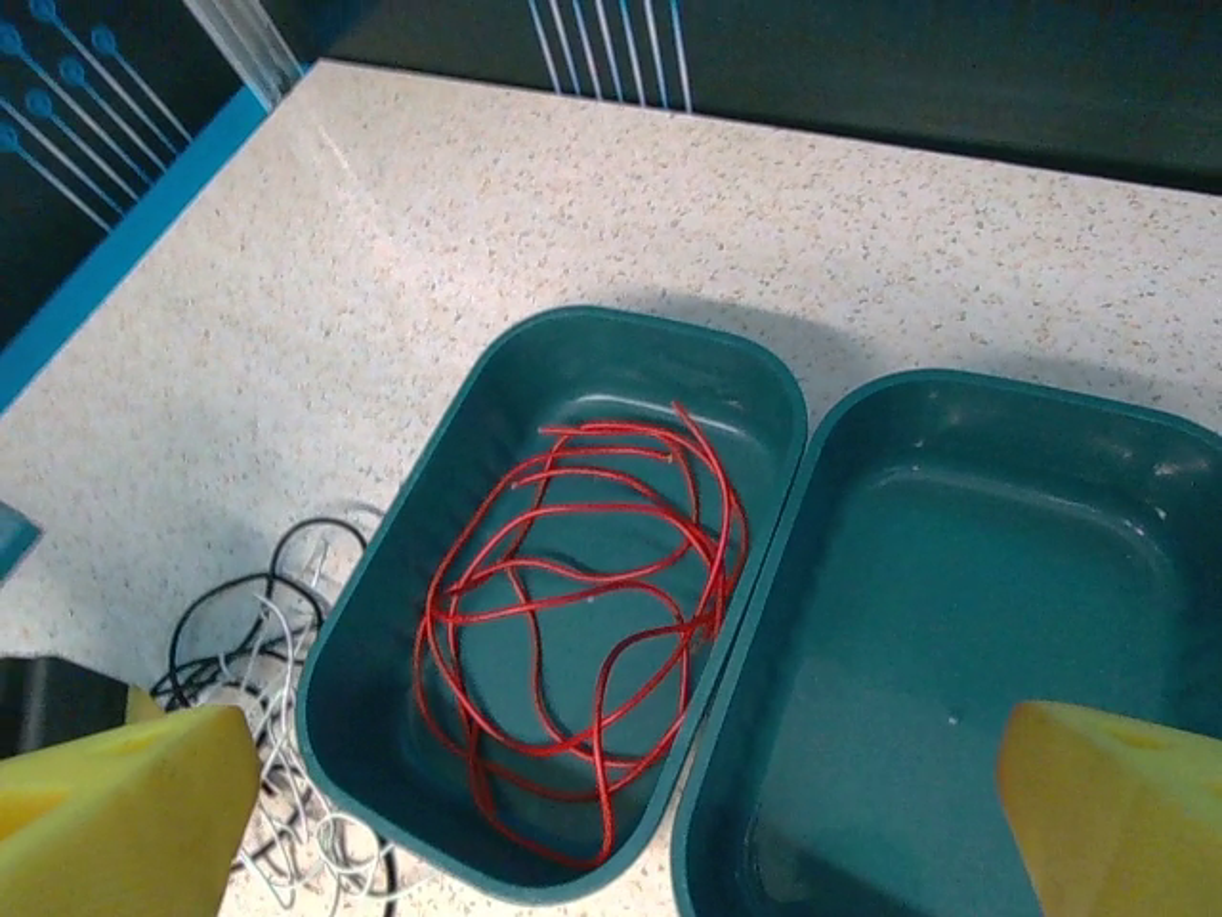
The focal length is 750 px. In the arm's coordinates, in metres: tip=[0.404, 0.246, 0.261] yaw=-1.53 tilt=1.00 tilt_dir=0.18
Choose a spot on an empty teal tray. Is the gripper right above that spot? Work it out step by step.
Empty teal tray: at (993, 633)
Going straight down, the gripper lands at: (755, 850)
Error right in the picture ≈ 0.107 m
Error up in the picture ≈ 0.080 m
Picture right, in the arm's axes = (cos(yaw), sin(yaw)) = (cos(-1.53), sin(-1.53)) = (0.041, -0.999)
Picture up, in the arm's axes = (-sin(yaw), cos(yaw)) = (0.999, 0.041)
Move = error right * picture right + error up * picture up = 0.107 * (0.041, -0.999) + 0.080 * (0.999, 0.041) = (0.084, -0.104) m
New position = tip + move = (0.404, 0.246) + (0.084, -0.104) = (0.488, 0.142) m
Distance to move = sqrt(0.084^2 + (-0.104)^2) = 0.134 m
Lined up (within 0.02 m)? 0.134 >= 0.02, so no
